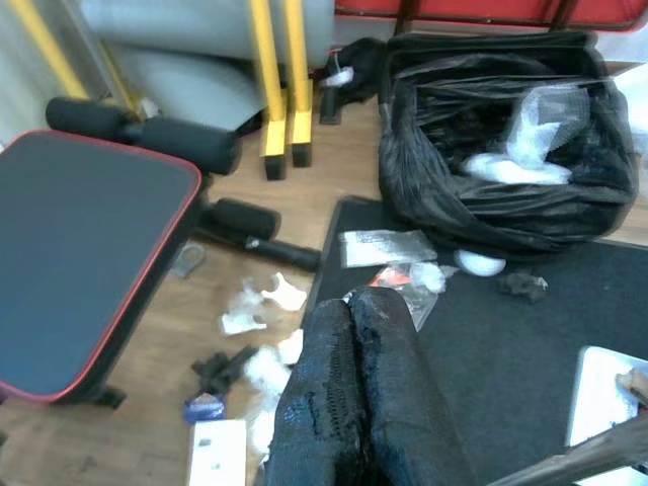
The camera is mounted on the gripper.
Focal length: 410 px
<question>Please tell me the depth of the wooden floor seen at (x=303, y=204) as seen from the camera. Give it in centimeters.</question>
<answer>Approximately 97.8 cm.</answer>
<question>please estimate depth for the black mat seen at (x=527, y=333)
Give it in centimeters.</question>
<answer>Approximately 78.0 cm.</answer>
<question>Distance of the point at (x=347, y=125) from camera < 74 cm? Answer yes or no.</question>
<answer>No.</answer>
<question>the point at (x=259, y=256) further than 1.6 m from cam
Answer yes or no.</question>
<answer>No.</answer>
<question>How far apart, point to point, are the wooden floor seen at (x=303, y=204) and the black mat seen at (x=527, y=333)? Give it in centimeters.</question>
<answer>Approximately 55.1 cm.</answer>
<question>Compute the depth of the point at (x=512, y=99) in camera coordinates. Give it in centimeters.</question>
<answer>Approximately 79.9 cm.</answer>
